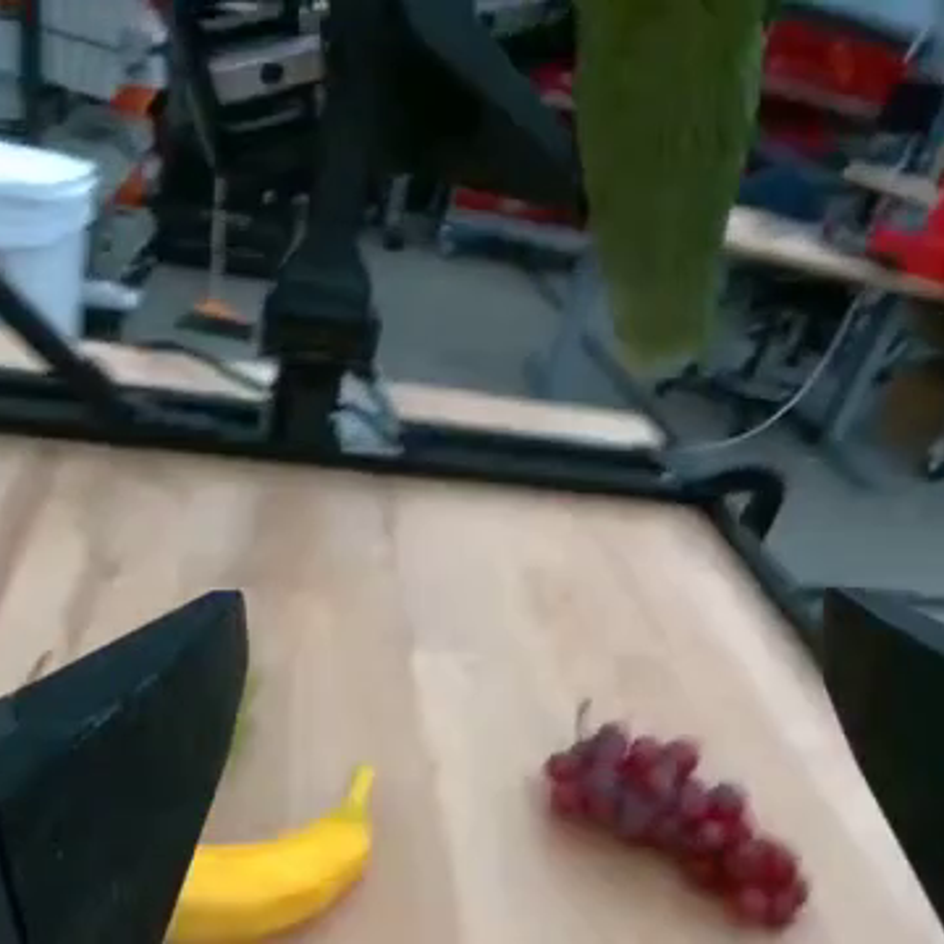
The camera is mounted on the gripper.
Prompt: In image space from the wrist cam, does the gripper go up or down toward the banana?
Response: Down.

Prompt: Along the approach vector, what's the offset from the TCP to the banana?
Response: 16.1 cm.

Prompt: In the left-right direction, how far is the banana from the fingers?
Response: Left: 8.5 cm.

